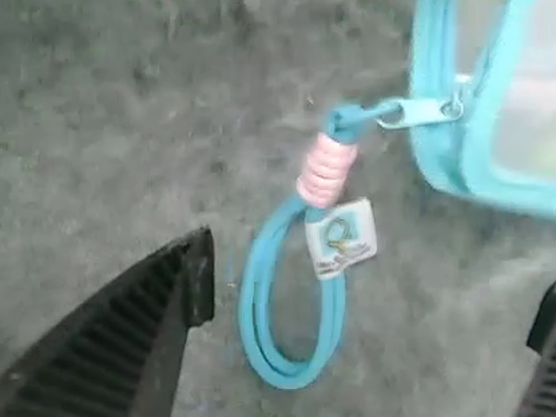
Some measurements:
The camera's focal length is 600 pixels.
Query: If the robot exchanged the positions of the pink bead near (324,167) and the slider, would the slider appear on the right or left of the pink bead near (324,167)?
Result: left
Query: Would lifting the slider straight up in the picture leave it on the right side of the image?
Result: yes
Query: If objects were handed over in order from the top of the image to the bottom, which of the small tag near (342,234) or the slider would be handed over first?
Result: the slider
